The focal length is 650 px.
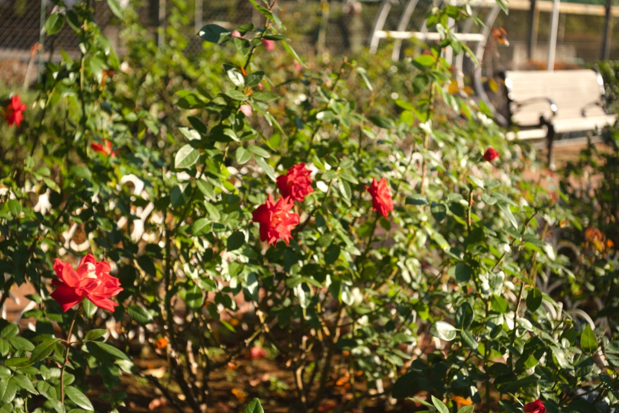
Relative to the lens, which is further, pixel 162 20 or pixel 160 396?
pixel 162 20

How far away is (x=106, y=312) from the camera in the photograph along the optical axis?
246cm

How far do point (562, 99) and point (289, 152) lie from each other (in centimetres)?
730

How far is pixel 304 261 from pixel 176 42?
12.3 ft

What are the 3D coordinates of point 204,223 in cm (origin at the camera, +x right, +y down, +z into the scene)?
(-26, 4, 164)

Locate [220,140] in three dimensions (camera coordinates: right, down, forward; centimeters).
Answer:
(-23, -17, 165)

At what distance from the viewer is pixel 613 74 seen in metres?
8.73

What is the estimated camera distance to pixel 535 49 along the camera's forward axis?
15.9 metres

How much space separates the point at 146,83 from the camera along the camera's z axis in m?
4.37

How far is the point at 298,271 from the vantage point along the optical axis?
181 cm

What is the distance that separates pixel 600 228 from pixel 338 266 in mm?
2125

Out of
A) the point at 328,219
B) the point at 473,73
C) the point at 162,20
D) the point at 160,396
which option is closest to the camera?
the point at 328,219

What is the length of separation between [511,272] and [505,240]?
0.08 m

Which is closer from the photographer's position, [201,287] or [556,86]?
[201,287]

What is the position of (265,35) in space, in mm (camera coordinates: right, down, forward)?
(-110, -432, 1638)

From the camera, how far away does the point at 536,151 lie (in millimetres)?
3675

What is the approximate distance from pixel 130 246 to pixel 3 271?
380mm

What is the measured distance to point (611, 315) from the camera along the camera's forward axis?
6.93ft

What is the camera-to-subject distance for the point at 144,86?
4.75 metres

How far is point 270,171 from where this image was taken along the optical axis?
1.64 meters

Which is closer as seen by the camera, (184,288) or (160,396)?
(184,288)

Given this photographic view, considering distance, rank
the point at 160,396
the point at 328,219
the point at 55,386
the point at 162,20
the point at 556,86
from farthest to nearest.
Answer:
the point at 556,86
the point at 162,20
the point at 160,396
the point at 328,219
the point at 55,386

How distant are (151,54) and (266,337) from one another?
2804 millimetres
